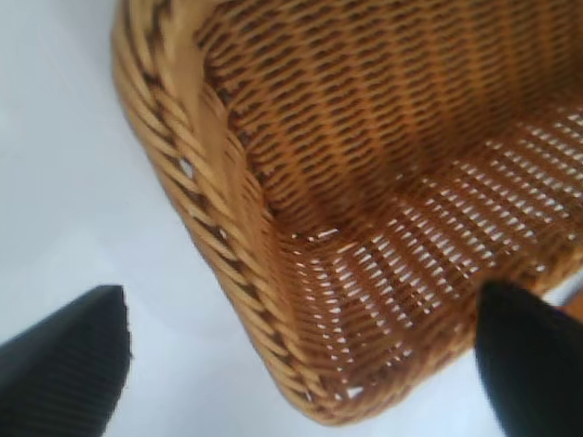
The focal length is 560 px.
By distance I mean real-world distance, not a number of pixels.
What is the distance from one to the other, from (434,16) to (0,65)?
0.18 meters

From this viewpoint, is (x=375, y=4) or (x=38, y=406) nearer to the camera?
(x=38, y=406)

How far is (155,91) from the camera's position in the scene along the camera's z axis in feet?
0.47

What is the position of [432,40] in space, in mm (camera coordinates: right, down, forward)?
(67, -85, 263)

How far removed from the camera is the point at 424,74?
0.27 metres

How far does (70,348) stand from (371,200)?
21.0 centimetres

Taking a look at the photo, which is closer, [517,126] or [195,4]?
[195,4]

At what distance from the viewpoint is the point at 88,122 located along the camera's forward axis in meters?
0.23

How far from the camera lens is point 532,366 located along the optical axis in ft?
0.33

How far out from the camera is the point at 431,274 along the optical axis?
0.26 meters

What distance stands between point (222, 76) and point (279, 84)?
0.03 meters

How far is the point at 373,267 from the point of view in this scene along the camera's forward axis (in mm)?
274

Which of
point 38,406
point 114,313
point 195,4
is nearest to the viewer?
point 38,406

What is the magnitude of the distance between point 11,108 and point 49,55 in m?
0.03

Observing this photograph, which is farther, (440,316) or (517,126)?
(517,126)

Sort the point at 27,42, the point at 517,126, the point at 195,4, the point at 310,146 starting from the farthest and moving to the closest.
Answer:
the point at 517,126
the point at 310,146
the point at 27,42
the point at 195,4

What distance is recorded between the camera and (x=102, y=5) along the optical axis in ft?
0.70

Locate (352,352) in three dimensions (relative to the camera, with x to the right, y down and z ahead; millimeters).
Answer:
(26, 57, 241)

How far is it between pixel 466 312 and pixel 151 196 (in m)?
0.15

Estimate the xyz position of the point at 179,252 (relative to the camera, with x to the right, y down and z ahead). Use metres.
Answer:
(-0.054, 0.016, 0.269)

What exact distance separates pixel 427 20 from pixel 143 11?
0.16 m

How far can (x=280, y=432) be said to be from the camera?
0.36 meters

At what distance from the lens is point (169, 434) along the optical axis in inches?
12.61
